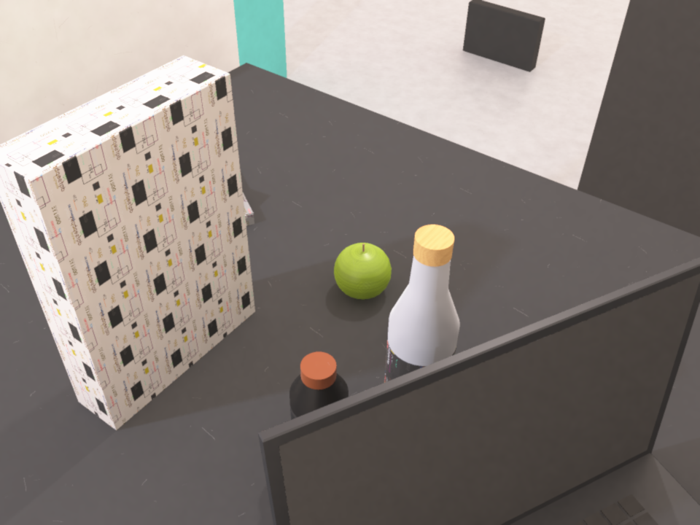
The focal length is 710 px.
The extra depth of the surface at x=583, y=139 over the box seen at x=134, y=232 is 2.239 meters.
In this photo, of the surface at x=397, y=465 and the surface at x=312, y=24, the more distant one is the surface at x=312, y=24.
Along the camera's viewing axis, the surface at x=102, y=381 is 0.637 meters out.
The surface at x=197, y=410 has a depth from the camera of 0.703 meters.
